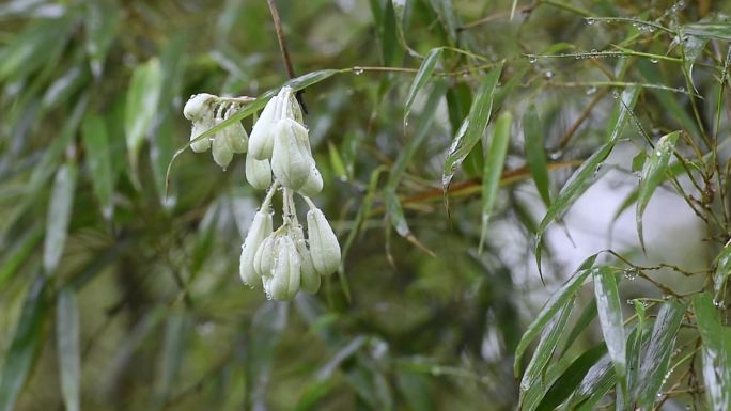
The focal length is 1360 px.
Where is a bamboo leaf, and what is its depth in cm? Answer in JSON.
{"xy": [494, 170], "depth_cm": 62.4}
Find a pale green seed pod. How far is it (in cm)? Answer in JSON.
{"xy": [253, 246], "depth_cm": 52.4}
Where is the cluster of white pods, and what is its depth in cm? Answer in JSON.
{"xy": [282, 176], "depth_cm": 48.7}
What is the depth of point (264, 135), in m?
0.491
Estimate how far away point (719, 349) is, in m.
0.474
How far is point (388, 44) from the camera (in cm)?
66.2
